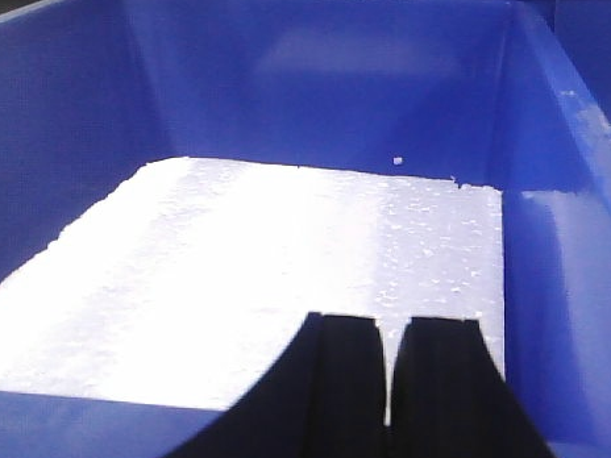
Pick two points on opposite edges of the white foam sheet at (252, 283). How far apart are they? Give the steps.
True size: about 27.6 cm
Edge pixels: (1, 283), (502, 283)
Apparent size = 502 - 1 = 501 px
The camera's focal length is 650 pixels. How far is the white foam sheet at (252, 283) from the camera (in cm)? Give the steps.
Distance from the camera = focal length * true size / apparent size = 650 * 27.6 / 501 = 35.8 cm
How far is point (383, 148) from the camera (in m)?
0.54
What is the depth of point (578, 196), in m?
0.23
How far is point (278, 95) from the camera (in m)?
0.53
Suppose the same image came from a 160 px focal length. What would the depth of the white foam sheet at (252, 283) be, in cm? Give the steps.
Distance from the camera = focal length * true size / apparent size = 160 * 27.6 / 501 = 8.8 cm
